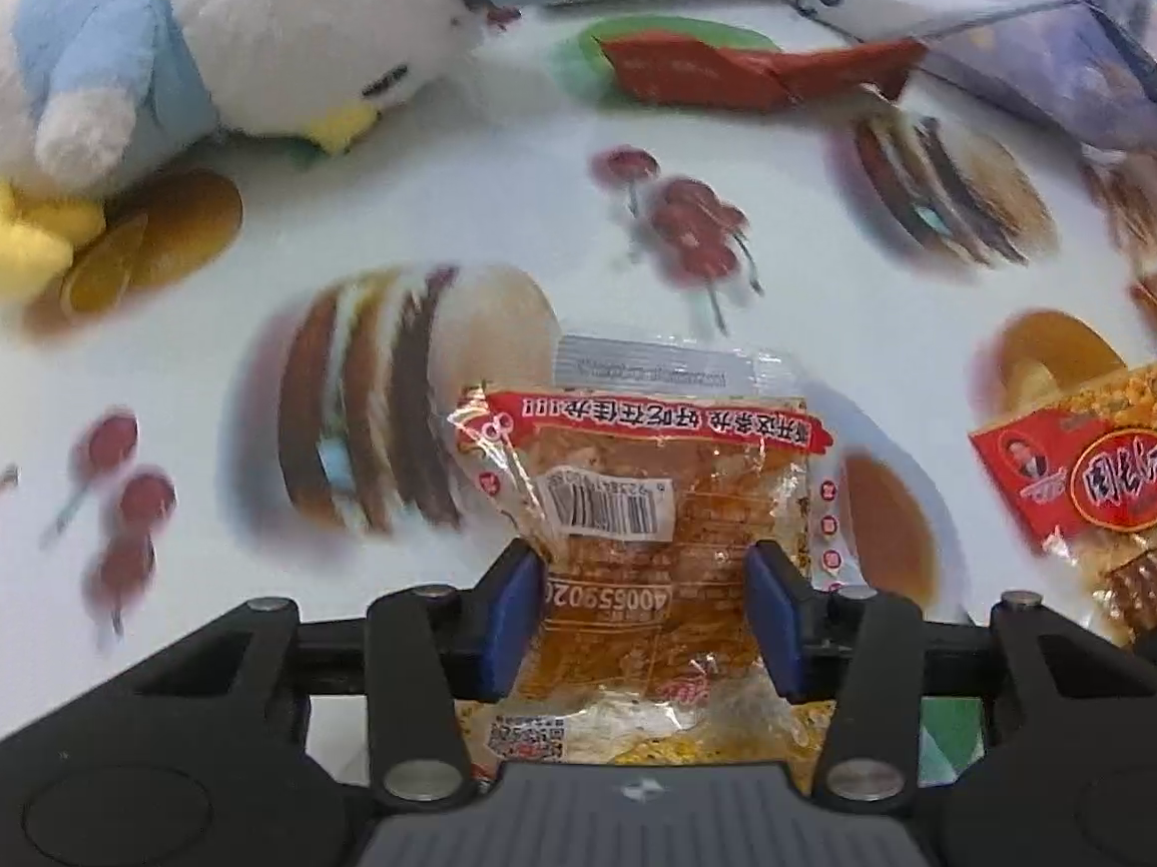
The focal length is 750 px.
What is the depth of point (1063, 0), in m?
0.257
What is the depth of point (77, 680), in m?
0.137
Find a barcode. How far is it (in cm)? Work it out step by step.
Position in the image: (636, 526)
Opposite edges: (543, 498), (675, 512)
Apparent size = sqrt((675 - 543)**2 + (512 - 498)**2) = 133 px
Real size ~ 2.5 cm
Depth = focal length * real size / apparent size = 750 * 2.5 / 133 = 14.1 cm
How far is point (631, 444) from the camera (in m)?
0.142
